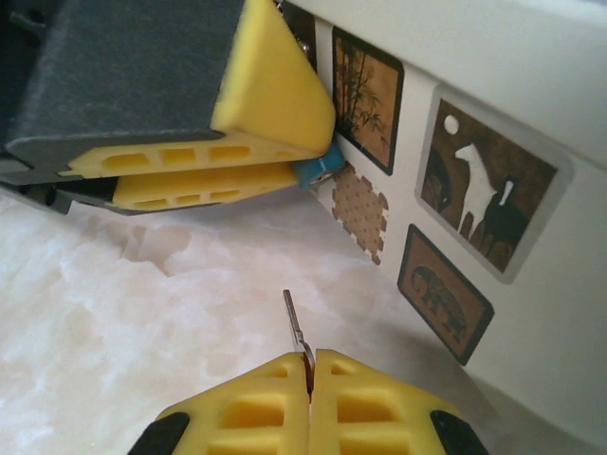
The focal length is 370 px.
Prompt: please estimate depth for the point at <422, 225>
Answer in meters.
Response: 0.082 m

Prompt: Give me the depth of the point at <423, 358>. Answer in meters.
Response: 0.128 m

Prompt: checking depth order, the point at <115, 422> or the point at <471, 58> nearer the camera?
Response: The point at <471, 58>

